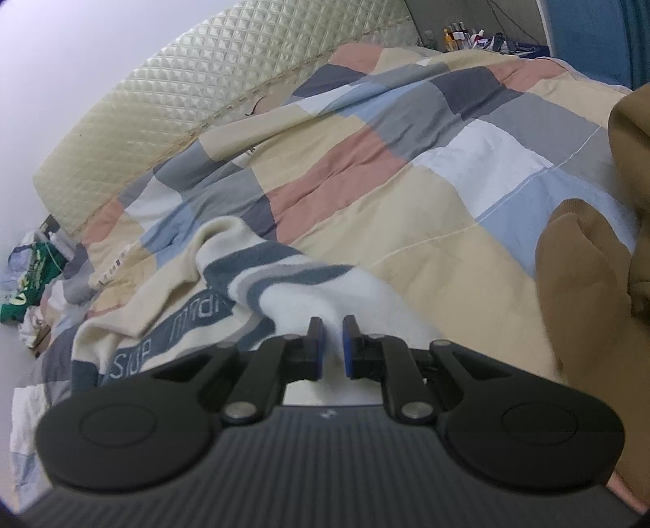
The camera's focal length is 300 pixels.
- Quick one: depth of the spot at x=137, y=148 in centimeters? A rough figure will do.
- ~94 cm
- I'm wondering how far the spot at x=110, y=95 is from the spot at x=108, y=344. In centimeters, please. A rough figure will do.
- ~95 cm
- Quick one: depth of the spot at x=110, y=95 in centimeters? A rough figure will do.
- ~80 cm
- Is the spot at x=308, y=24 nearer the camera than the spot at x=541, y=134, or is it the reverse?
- the spot at x=541, y=134
